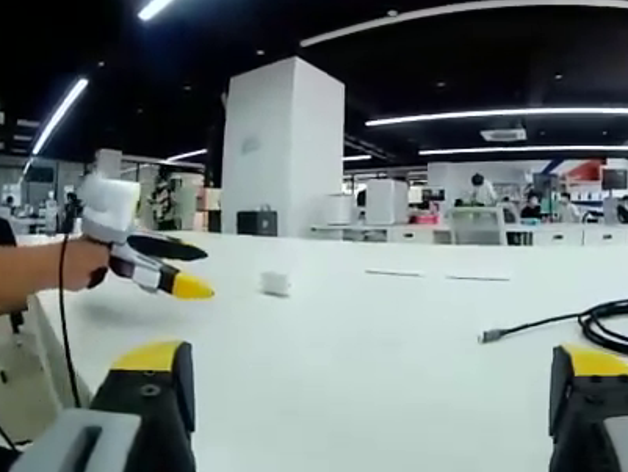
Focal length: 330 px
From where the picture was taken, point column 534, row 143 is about 468 cm away.
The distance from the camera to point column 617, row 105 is 312 cm.
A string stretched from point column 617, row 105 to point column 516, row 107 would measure 178 cm.
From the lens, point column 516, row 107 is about 411 cm away.
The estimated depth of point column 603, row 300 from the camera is 32 cm.
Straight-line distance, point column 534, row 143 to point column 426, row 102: 218 cm.
